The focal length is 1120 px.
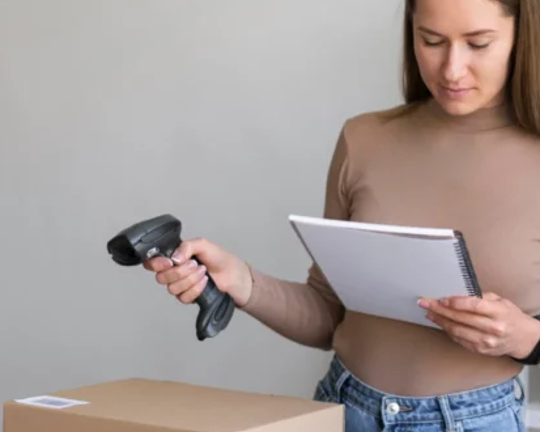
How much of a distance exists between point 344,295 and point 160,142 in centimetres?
114

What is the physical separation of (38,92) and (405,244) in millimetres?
1622

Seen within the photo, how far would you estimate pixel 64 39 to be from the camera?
8.39 ft

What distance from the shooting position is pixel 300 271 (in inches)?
87.6

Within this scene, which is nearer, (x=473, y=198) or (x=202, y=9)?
(x=473, y=198)

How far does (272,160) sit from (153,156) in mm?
303

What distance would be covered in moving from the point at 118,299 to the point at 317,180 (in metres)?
0.57

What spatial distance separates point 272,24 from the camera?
2.24 meters

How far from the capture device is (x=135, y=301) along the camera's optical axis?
8.10ft

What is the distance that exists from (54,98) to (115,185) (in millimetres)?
267

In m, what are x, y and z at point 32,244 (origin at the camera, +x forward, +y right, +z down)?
(2.64, -0.56, 0.07)

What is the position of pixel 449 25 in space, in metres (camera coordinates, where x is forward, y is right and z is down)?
(1.30, 0.21, -0.22)

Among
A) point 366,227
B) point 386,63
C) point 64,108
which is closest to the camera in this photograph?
point 366,227

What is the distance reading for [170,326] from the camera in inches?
95.3

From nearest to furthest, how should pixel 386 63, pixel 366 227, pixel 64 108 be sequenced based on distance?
pixel 366 227 < pixel 386 63 < pixel 64 108

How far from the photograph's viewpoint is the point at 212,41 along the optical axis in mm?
2321

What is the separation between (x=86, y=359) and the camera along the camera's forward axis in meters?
2.55

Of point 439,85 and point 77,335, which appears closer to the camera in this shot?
point 439,85

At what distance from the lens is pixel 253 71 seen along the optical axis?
7.46 ft

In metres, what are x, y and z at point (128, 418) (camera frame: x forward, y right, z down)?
(1.13, -0.14, 0.20)

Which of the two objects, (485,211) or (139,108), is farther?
(139,108)

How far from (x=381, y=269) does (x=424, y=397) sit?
0.17m

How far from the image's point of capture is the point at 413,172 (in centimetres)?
139
